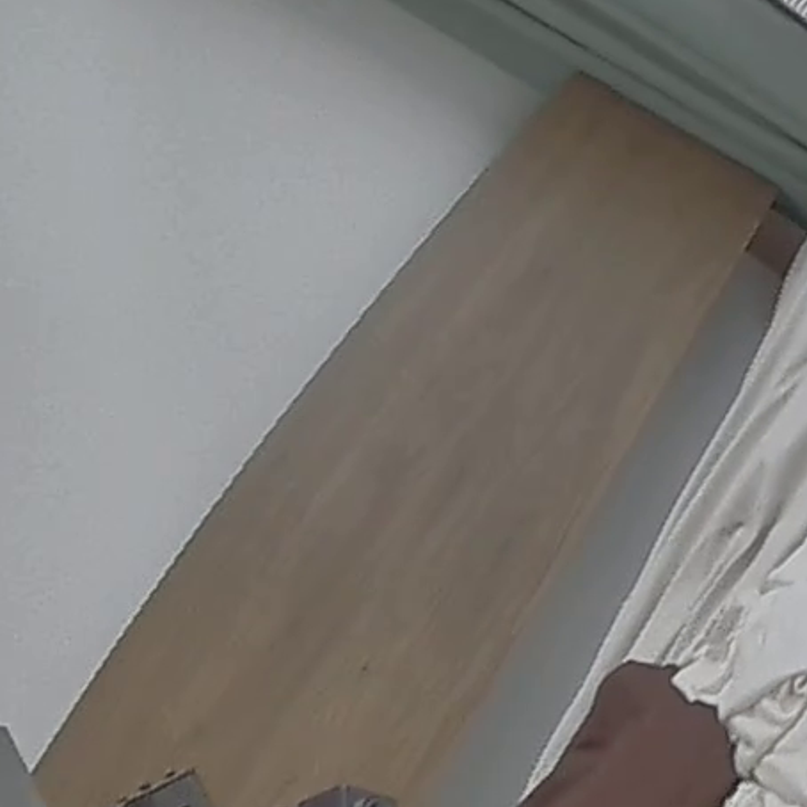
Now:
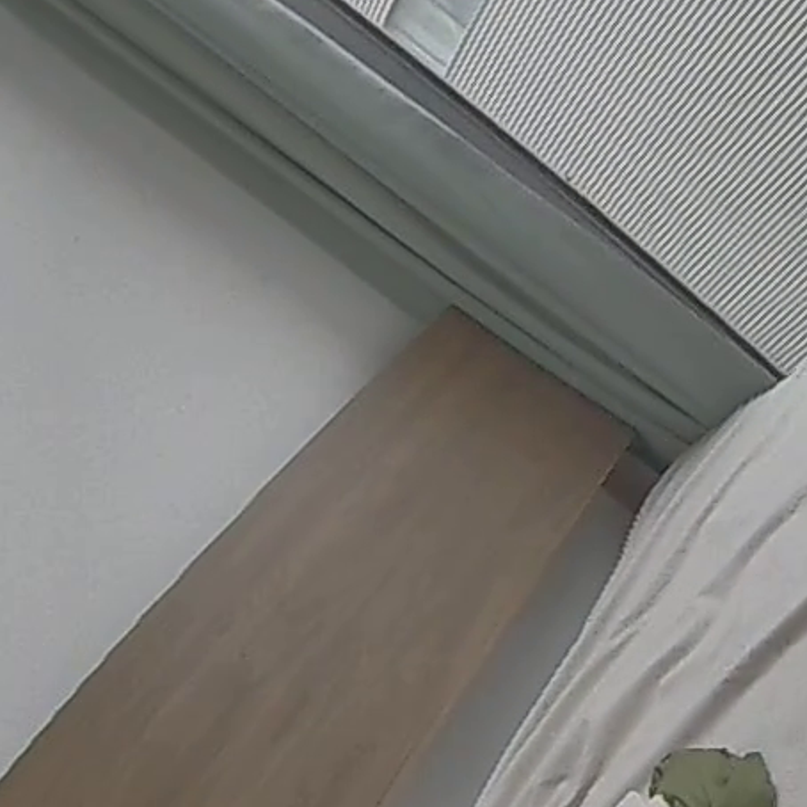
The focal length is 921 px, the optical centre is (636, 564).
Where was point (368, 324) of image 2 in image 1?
[492, 97]
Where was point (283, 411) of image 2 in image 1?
[414, 189]
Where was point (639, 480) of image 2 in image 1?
[786, 238]
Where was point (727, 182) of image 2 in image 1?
out of view
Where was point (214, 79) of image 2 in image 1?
out of view
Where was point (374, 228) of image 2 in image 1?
out of view
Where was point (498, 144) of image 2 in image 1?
out of view
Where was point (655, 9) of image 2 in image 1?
out of view
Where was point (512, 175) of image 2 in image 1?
out of view
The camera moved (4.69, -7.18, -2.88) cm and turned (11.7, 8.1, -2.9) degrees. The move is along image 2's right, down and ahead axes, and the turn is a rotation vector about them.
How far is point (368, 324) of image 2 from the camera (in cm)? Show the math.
In image 1: (492, 97)
Lens distortion: too large to triangulate
Estimated depth ≈ 153.0 cm
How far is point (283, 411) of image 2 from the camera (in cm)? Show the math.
In image 1: (414, 189)
Lens distortion: too large to triangulate
Estimated depth ≈ 136.8 cm
